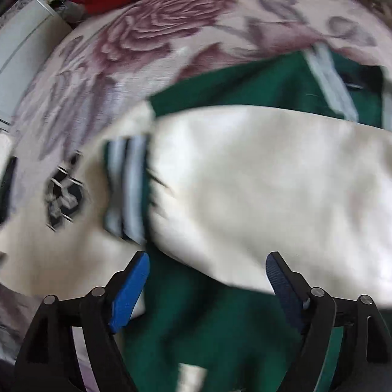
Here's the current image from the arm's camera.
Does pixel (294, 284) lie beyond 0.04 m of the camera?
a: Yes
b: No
a: Yes
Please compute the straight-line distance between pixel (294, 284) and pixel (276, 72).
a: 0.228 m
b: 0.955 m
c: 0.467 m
a: 0.228 m
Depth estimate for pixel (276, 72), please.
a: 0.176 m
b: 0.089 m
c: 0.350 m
a: 0.176 m
